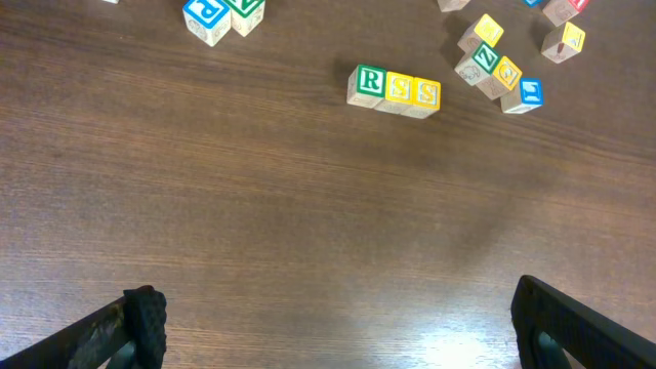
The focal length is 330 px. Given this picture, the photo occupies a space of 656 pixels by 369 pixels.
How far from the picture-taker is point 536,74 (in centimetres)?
42.3

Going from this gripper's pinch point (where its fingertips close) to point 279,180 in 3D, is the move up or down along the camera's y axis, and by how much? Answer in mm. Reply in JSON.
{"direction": "up", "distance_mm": 38}

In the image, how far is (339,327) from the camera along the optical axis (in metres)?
0.32

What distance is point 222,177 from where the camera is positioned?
308 mm

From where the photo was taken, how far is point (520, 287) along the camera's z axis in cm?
8.8

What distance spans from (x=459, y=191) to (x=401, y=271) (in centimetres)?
11.3

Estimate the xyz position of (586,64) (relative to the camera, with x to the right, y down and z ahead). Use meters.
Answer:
(0.353, -0.165, 0.449)

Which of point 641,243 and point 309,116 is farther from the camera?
point 641,243

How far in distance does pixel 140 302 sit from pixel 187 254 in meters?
0.23

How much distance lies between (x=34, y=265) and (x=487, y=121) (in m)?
0.46

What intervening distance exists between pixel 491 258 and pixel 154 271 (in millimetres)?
344

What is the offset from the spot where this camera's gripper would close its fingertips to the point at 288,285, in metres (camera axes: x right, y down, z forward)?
(-0.036, 0.060, 0.216)

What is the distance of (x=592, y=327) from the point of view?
64mm

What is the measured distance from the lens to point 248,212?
12.20 inches

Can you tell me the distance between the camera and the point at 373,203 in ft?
1.13

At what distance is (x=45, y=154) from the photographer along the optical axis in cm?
27.3

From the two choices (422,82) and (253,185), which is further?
(422,82)

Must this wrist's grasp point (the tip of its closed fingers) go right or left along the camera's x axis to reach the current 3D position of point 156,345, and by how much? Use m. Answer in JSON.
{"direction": "left", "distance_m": 0.044}

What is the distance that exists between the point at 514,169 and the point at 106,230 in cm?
42.8

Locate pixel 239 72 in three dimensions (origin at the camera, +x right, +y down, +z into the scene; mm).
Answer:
(-86, -110, 324)

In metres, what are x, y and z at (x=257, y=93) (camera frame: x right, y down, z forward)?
(-0.069, -0.089, 0.326)

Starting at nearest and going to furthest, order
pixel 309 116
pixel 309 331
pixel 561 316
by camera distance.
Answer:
pixel 561 316
pixel 309 331
pixel 309 116

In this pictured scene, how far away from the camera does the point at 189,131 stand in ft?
1.00

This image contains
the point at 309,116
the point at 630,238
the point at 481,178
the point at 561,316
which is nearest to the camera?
the point at 561,316

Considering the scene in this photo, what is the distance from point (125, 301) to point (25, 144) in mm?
285

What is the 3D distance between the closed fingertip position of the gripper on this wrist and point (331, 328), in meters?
0.24

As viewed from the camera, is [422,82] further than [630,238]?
No
